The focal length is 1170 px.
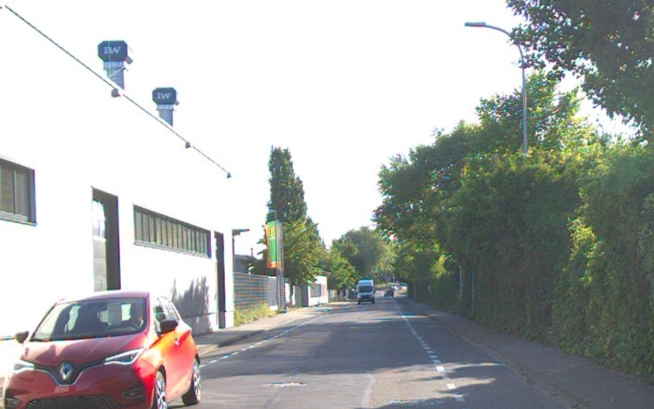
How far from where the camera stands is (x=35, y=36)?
89.1ft

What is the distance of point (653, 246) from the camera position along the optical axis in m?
16.9

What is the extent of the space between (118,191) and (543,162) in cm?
1218

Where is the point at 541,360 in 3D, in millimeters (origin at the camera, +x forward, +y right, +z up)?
(23088, 4280, -2959)

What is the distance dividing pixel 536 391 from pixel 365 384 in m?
2.87

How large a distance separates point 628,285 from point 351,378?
4.94m

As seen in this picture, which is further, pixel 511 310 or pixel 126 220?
pixel 511 310

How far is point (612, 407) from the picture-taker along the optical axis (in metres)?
14.4

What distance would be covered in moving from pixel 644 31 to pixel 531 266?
769 inches

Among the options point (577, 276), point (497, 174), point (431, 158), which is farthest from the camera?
point (431, 158)

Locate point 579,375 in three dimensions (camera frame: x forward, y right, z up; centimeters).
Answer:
(1927, 422, -272)

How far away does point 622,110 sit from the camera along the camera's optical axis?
12643 millimetres

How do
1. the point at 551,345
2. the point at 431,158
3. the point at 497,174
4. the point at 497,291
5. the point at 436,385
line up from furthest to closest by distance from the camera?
the point at 431,158
the point at 497,291
the point at 497,174
the point at 551,345
the point at 436,385

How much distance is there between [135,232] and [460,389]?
2129 cm

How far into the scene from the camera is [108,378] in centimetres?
1363

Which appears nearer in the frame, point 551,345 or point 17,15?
point 17,15

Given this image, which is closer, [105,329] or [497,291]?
[105,329]

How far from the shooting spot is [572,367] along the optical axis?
2087 cm

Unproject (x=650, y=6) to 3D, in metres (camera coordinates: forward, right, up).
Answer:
(13.19, 3.67, 2.15)

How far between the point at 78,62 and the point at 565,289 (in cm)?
1336

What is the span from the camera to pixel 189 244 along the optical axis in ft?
156

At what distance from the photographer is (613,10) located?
14.1m

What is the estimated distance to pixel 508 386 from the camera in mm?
18652
